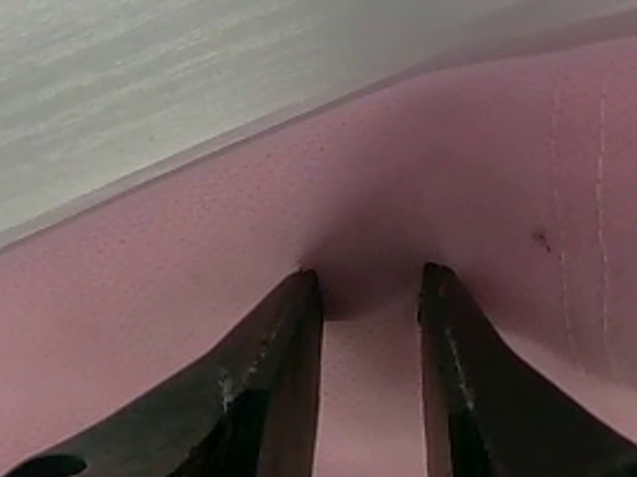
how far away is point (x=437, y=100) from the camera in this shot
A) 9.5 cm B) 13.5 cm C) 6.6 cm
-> B
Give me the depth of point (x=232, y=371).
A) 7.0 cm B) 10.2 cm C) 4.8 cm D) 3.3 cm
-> B
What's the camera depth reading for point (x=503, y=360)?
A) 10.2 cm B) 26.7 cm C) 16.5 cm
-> A
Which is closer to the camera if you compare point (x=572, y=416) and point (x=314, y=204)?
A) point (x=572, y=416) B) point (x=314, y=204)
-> A
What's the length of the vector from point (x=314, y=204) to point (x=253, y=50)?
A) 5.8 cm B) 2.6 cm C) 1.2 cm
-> B
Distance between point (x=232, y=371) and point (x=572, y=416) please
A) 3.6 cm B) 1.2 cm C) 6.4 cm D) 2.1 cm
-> A
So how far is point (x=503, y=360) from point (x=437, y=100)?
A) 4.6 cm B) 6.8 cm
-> A
